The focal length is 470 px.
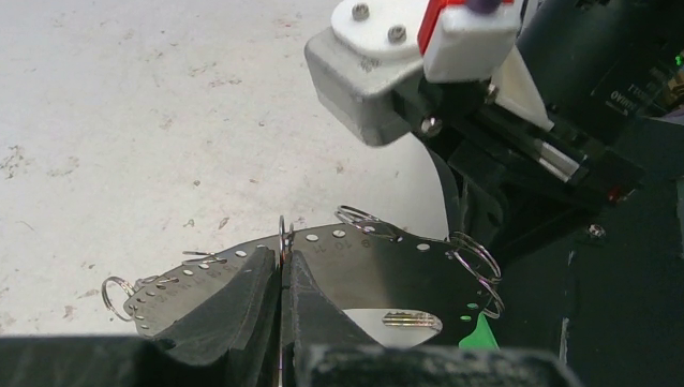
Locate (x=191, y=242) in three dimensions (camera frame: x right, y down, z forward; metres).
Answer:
(-0.103, 0.034, 0.309)

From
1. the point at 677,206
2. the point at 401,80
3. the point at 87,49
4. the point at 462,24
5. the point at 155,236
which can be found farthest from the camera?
the point at 87,49

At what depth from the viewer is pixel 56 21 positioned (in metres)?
0.49

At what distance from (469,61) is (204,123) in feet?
0.99

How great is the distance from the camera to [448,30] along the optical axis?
0.11m

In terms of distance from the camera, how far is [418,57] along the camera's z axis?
135 millimetres

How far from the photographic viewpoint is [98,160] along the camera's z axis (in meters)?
0.36

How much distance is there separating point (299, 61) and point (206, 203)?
18.2 centimetres

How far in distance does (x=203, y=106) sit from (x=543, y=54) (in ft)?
0.95

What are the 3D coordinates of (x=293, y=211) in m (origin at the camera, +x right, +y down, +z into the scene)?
(-0.035, 0.013, 0.329)

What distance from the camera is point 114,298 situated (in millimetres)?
280

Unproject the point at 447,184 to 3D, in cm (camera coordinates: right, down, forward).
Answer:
(5.1, -0.4, 23.2)

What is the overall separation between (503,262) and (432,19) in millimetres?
166

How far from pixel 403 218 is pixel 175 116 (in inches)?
8.38

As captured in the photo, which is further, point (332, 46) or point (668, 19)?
point (668, 19)

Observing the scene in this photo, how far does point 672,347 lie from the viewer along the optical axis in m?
0.27

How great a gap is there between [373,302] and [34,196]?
11.75 inches

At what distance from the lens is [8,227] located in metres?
0.31

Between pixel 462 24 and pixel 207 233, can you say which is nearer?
pixel 462 24

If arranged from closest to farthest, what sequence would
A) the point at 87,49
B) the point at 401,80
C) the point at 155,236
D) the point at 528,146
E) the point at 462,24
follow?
the point at 462,24, the point at 401,80, the point at 528,146, the point at 155,236, the point at 87,49

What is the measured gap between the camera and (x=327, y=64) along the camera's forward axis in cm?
14.6

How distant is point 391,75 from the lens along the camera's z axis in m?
0.13

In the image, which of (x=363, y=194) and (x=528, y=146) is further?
(x=363, y=194)
